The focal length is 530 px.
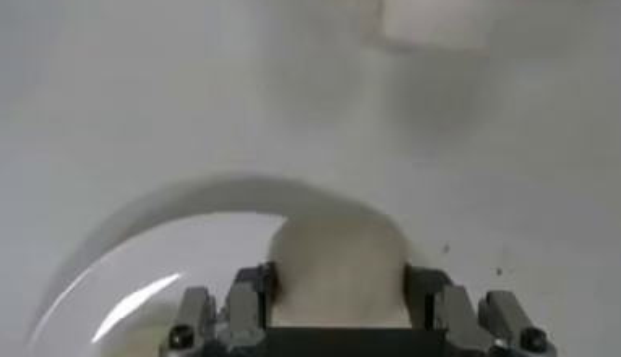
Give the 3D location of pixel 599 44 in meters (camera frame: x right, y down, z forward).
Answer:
(0.225, -0.104, 0.406)

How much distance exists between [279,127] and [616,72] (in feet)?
0.874

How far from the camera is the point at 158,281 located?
1.253 ft

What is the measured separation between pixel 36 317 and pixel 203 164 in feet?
0.538

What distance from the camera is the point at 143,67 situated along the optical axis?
0.392 m

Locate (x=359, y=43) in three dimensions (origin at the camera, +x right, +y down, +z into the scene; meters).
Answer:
(0.037, -0.103, 0.398)

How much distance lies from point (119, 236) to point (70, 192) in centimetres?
4.8

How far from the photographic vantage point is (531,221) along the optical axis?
0.405 m

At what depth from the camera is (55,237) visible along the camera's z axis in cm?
39.0

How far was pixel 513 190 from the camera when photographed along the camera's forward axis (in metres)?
0.404

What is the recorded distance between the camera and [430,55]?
1.313 feet

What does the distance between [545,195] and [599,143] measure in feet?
0.194

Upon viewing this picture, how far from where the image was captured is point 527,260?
0.406 meters

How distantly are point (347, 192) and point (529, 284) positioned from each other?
0.511ft

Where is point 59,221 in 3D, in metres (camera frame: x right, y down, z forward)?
(-0.184, 0.031, 0.390)

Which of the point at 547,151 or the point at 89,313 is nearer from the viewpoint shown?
the point at 89,313

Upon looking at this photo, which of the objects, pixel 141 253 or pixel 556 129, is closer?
pixel 141 253

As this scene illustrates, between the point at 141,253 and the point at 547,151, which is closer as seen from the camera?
the point at 141,253

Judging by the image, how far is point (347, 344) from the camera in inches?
6.32

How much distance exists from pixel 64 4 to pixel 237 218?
0.676 feet

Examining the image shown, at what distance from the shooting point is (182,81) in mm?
393
